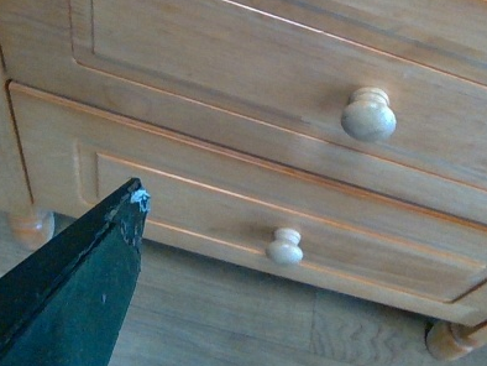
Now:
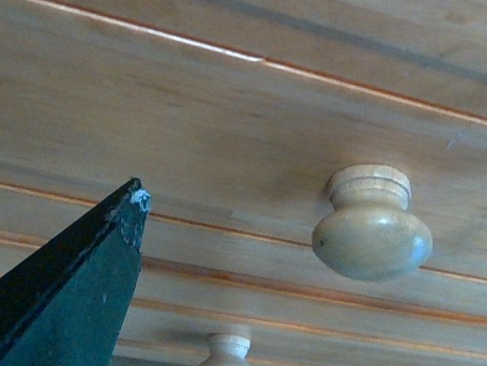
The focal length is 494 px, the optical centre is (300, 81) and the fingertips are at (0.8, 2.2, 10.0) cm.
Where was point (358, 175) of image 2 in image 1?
[364, 91]
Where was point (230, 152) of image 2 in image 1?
[305, 79]
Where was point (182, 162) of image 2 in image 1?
[280, 84]
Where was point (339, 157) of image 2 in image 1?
[355, 82]
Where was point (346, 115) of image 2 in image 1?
[358, 59]
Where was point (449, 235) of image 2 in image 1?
[412, 136]
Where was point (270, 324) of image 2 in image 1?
[311, 218]
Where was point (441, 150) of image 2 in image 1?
[401, 79]
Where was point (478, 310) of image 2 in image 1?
[439, 205]
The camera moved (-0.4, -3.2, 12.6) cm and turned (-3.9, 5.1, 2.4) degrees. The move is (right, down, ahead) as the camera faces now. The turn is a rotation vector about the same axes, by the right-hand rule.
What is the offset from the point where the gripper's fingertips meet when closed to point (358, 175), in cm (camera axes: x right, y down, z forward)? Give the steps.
Same point in image 1: (364, 91)
Lens distortion: small
Corrected for the turn = (364, 91) rotated by (3.9, -5.1, -2.4) degrees = (319, 56)
Parallax in y = 56 − 175 = -119 px
Pixels from centre = 56 − 81 = -25 px
Depth = (focal length × move down − pixels from centre × move ahead) / parallax = (494 × (-3.2) − (-25) × 12.6) / (-119) = (-1580.8 − (-315)) / (-119) = -1265.8 / (-119) = 10.6 cm
Right of the camera = (x − centre x) × depth / focal length = (358 − 300) × 10.6 / 494 = 1.2 cm
Down from the camera = (y − centre y) × depth / focal length = (175 − 81) × 10.6 / 494 = 2.0 cm
From the fingertips = (right, down, depth) − fingertips = (1.2, 2.0, 10.6) − (0.8, 2.2, 10.0) = (0.4, -0.2, 0.6) cm
Would closing now pinch that exact spot? maybe
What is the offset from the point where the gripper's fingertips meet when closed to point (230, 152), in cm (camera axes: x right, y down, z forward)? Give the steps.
Same point in image 1: (305, 79)
Lens distortion: small
Corrected for the turn = (305, 79) rotated by (3.9, -5.1, -2.4) degrees = (260, 46)
Parallax in y = 46 − 152 = -106 px
Pixels from centre = 46 − 81 = -35 px
Depth = (focal length × move down − pixels from centre × move ahead) / parallax = (494 × (-3.2) − (-35) × 12.6) / (-106) = (-1580.8 − (-441)) / (-106) = -1139.8 / (-106) = 10.8 cm
Right of the camera = (x − centre x) × depth / focal length = (230 − 300) × 10.8 / 494 = -1.5 cm
Down from the camera = (y − centre y) × depth / focal length = (152 − 81) × 10.8 / 494 = 1.6 cm
From the fingertips = (right, down, depth) − fingertips = (-1.5, 1.6, 10.8) − (0.8, 2.2, 10.0) = (-2.3, -0.6, 0.8) cm
Would closing now pinch that exact spot? maybe
